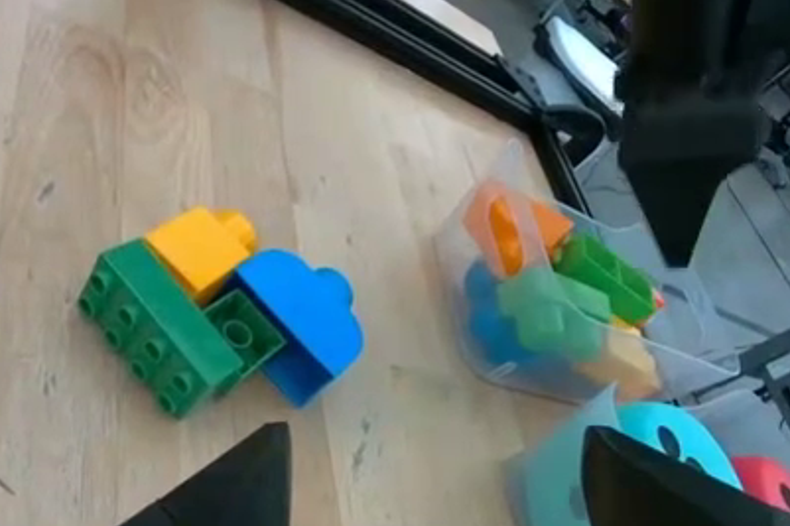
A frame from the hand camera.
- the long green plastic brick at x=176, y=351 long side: 6 cm
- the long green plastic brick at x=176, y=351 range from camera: 23 cm
